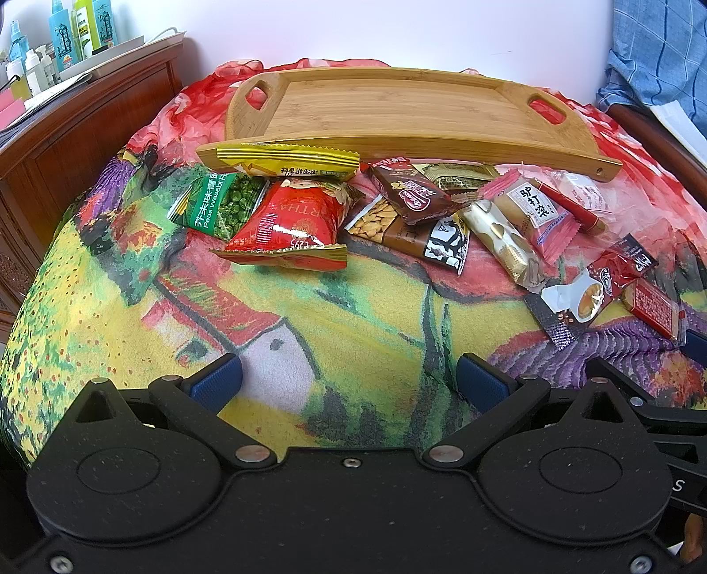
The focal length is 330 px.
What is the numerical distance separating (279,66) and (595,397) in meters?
0.719

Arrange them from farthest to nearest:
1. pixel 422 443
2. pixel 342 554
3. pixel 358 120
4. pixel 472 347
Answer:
pixel 358 120 > pixel 472 347 > pixel 422 443 > pixel 342 554

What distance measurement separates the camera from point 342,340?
0.516ft

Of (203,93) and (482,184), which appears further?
(203,93)

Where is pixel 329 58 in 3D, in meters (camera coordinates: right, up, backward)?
(-0.046, 0.468, -0.585)

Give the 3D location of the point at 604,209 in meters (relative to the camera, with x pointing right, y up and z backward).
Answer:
(0.202, 0.056, -0.202)

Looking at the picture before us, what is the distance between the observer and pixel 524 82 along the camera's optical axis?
585mm

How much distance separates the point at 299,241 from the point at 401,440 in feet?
0.325

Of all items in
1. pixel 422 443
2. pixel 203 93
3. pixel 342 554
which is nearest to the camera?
pixel 342 554

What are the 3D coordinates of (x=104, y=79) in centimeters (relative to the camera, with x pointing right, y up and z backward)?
(-34.8, 28.1, -29.9)

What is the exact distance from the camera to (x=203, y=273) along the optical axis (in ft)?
0.597

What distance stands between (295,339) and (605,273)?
186 mm

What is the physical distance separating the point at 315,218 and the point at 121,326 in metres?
0.134

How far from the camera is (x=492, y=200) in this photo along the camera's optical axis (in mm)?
197

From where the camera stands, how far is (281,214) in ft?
0.502

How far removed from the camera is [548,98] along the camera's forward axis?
315 mm

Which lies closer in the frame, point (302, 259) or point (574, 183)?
point (302, 259)

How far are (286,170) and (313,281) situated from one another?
0.062 metres

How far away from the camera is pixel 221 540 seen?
0.036 meters

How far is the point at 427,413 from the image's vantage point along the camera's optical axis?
135 mm

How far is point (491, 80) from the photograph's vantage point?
0.398m

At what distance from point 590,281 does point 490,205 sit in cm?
7.7

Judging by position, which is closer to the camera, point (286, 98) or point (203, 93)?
point (286, 98)
